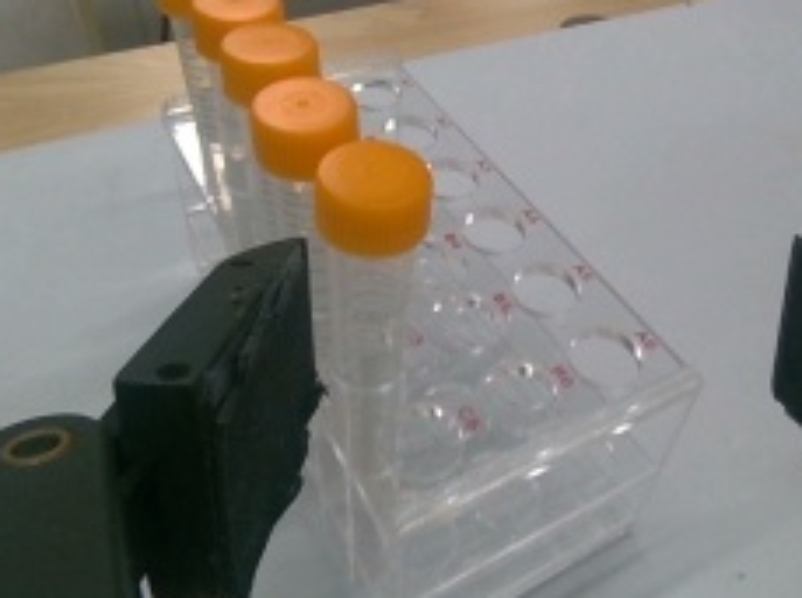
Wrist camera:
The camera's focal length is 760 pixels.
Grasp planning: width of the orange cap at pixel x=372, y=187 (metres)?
0.020 m.
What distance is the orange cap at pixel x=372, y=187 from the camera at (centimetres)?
13.2 cm.
